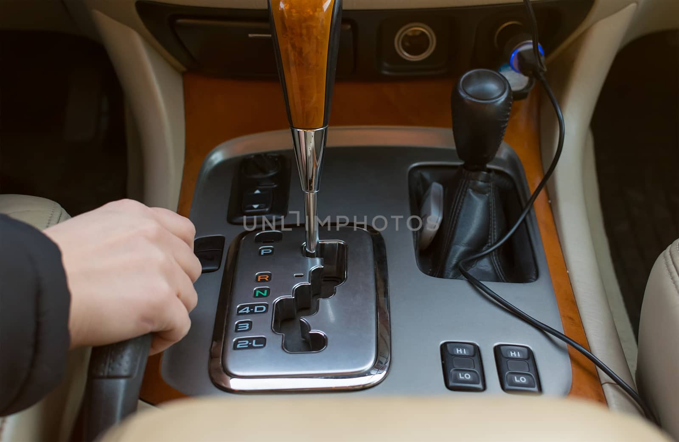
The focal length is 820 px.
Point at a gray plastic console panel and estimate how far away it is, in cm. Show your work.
Location: (412, 293)
Opposite edges: (195, 202), (558, 320)
Size in pixels = sqrt((558 - 195)**2 + (320 - 202)**2) = 382 px
Real size ~ 26.6 cm
Distance = focal length * real size / size in pixels = 820 * 26.6 / 382 = 57.1 cm
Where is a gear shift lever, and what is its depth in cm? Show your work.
Location: (481, 187)
Opposite edges: (478, 69), (481, 279)
Size in pixels = sqrt((481 - 478)**2 + (279 - 69)**2) = 210 px
Real size ~ 15.3 cm
Distance = focal length * real size / size in pixels = 820 * 15.3 / 210 = 59.7 cm
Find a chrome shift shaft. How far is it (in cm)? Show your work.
Location: (310, 177)
Opposite edges: (308, 130), (312, 255)
Size in pixels = sqrt((312 - 308)**2 + (255 - 130)**2) = 125 px
Real size ~ 7.6 cm
Distance = focal length * real size / size in pixels = 820 * 7.6 / 125 = 49.9 cm
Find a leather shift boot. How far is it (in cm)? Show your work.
Location: (473, 225)
Opposite edges: (461, 277), (478, 171)
Size in pixels = sqrt((478 - 461)**2 + (277 - 171)**2) = 107 px
Real size ~ 7.9 cm
Distance = focal length * real size / size in pixels = 820 * 7.9 / 107 = 60.5 cm
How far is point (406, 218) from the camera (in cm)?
61.3
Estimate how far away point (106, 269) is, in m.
0.440
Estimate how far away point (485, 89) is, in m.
0.554
